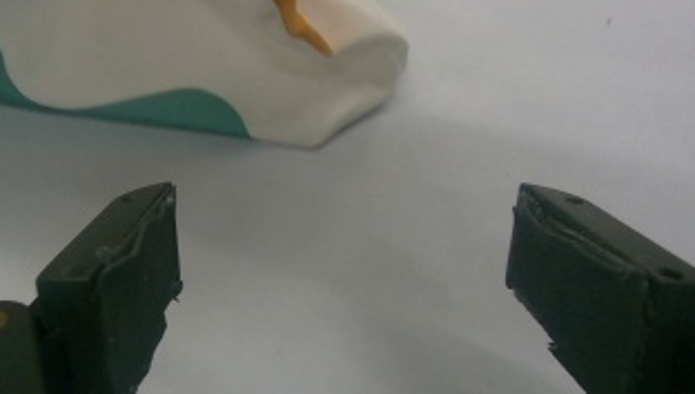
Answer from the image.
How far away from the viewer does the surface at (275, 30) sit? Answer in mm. 155
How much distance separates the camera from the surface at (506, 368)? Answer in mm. 143
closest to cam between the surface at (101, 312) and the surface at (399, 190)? surface at (101, 312)
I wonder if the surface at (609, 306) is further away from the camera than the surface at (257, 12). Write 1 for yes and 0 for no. 0
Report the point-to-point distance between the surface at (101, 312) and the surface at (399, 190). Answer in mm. 124
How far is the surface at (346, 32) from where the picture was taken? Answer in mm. 165
